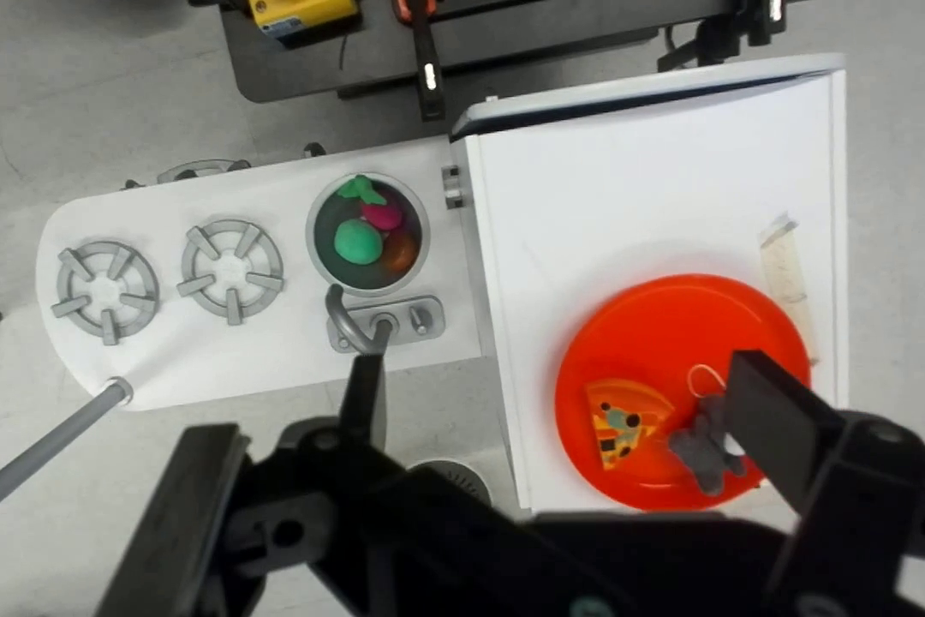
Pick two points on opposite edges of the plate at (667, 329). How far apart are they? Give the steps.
True size ≈ 18.4 cm
Edge pixels: (619, 501), (732, 279)
Apparent size = √((732 − 619)² + (501 − 279)²) = 249 px
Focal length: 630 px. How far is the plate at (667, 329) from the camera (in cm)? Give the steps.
Depth = focal length × true size ÷ apparent size = 630 × 18.4 ÷ 249 = 46.6 cm
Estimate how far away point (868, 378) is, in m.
1.345
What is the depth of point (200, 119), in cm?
125.7
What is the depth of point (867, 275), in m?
1.302
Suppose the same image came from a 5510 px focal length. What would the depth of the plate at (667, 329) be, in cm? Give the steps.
Depth = focal length × true size ÷ apparent size = 5510 × 18.4 ÷ 249 = 407.2 cm
